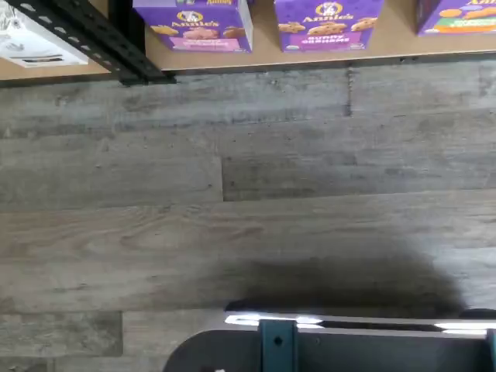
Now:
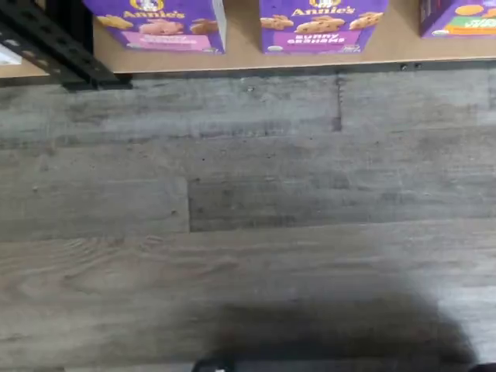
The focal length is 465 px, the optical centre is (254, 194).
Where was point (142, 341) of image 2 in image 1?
[185, 290]
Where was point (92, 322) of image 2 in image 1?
[145, 275]
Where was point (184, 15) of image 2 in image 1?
[218, 24]
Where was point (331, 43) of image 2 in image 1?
[338, 42]
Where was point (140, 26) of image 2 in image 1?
[184, 33]
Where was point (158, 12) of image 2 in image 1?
[198, 22]
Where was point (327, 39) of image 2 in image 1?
[334, 39]
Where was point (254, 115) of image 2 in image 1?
[277, 104]
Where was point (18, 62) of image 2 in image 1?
[86, 62]
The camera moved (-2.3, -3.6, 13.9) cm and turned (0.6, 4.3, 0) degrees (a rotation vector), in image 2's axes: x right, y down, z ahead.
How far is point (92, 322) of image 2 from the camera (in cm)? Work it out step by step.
In image 1: (145, 275)
Lens distortion: small
Corrected for the turn = (145, 275) rotated by (-0.6, -4.3, 0) degrees = (107, 282)
Disparity in y = 282 - 322 = -40 px
Pixels from centre = 282 - 194 = 88 px
Depth = (focal length × move down - pixels from centre × move ahead) / disparity = (465 × (-3.6) - 88 × 13.9) / (-40) = (-1674 - 1223.2) / (-40) = -2897.2 / (-40) = 72.4 cm
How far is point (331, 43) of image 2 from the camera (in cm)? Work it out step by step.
In image 1: (338, 42)
Lens distortion: small
Corrected for the turn = (338, 42) rotated by (-0.6, -4.3, 0) degrees = (302, 49)
Disparity in x = 302 - 331 = -29 px
Pixels from centre = 302 - 254 = 48 px
Depth = (focal length × move right - pixels from centre × move ahead) / disparity = (465 × (-2.3) - 48 × 13.9) / (-29) = (-1069.5 - 667.2) / (-29) = -1736.7 / (-29) = 59.9 cm
